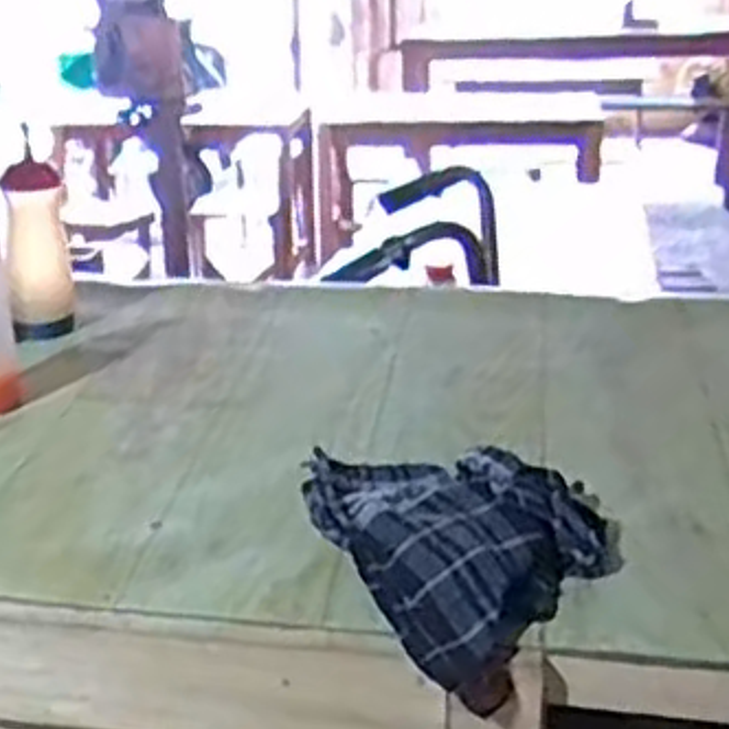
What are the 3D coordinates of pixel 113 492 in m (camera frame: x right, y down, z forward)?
(-0.176, 0.090, 0.850)

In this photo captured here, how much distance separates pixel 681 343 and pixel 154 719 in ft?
1.838

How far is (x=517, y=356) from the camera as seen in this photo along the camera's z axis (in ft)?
3.458

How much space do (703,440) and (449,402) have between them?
193mm

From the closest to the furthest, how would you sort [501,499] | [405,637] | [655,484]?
[405,637] < [501,499] < [655,484]

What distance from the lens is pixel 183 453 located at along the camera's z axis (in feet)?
2.960

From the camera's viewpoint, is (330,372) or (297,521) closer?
(297,521)

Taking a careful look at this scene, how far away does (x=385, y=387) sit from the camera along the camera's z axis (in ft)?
3.287

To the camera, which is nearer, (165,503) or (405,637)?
(405,637)

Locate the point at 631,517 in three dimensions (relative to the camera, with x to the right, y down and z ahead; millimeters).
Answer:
(172, 99, 817)

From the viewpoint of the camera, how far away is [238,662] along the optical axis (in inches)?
27.99

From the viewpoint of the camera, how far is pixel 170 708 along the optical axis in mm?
730

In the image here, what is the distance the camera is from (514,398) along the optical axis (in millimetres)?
988

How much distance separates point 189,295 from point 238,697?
1.815 feet

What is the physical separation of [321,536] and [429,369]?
0.931ft

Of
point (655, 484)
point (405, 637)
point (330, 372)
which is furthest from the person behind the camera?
point (330, 372)

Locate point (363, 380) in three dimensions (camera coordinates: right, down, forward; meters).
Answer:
(-0.001, 0.013, 1.015)

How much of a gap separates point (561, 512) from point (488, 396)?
25.0 centimetres

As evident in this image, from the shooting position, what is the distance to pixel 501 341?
1079 mm

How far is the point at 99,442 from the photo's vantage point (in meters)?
0.924

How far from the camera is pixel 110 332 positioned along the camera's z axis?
3.694 feet

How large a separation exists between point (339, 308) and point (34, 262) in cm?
28.5

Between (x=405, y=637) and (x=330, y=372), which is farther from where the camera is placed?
(x=330, y=372)
